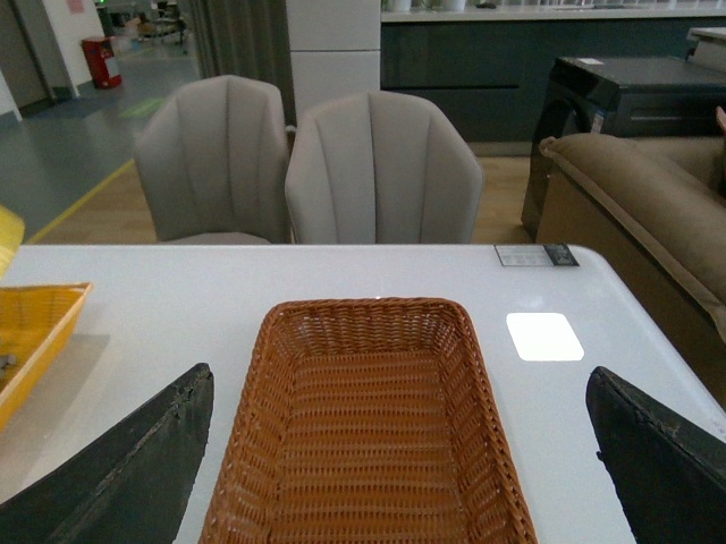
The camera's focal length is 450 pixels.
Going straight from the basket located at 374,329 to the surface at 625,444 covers 47 centimeters.
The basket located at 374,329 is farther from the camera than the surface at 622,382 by 47 centimeters.
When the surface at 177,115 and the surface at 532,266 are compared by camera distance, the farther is the surface at 177,115.
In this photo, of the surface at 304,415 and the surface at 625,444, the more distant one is the surface at 304,415.
